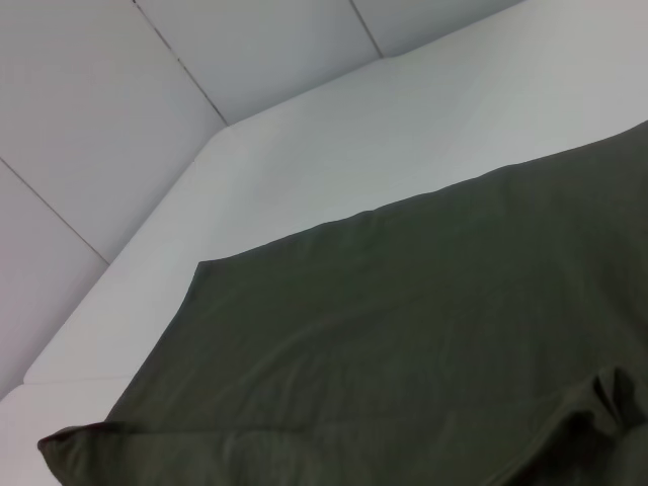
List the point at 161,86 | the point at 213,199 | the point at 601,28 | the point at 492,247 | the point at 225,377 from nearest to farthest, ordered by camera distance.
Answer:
1. the point at 492,247
2. the point at 225,377
3. the point at 601,28
4. the point at 213,199
5. the point at 161,86

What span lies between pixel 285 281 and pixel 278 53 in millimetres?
564

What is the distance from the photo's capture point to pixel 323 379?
18.58 inches

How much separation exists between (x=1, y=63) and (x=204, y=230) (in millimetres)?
387

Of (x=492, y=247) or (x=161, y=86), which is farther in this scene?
(x=161, y=86)

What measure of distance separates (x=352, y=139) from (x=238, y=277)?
25.0 cm

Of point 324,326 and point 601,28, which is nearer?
point 324,326

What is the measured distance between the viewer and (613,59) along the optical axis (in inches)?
23.12

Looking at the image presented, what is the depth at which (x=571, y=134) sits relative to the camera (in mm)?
533

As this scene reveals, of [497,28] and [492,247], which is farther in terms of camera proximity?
[497,28]

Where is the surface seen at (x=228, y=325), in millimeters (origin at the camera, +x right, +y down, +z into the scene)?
(-103, 82, 620)

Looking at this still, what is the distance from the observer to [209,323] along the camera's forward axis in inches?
25.47

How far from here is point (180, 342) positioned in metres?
0.652

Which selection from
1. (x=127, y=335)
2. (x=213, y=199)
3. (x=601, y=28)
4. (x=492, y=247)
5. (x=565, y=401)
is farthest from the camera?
(x=213, y=199)

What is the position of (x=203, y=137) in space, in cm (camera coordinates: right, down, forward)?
(-24.4, -20.7, 118.0)

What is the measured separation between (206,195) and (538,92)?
542mm

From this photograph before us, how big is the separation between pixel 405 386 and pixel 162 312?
0.411m

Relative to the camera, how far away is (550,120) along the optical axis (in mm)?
568

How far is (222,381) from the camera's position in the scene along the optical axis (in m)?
0.551

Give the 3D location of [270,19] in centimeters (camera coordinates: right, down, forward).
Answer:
(-9.7, -36.7, 100.7)

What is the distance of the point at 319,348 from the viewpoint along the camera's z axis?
504mm

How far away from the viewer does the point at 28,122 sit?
92.0 cm

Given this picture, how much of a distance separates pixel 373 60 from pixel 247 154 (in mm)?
253
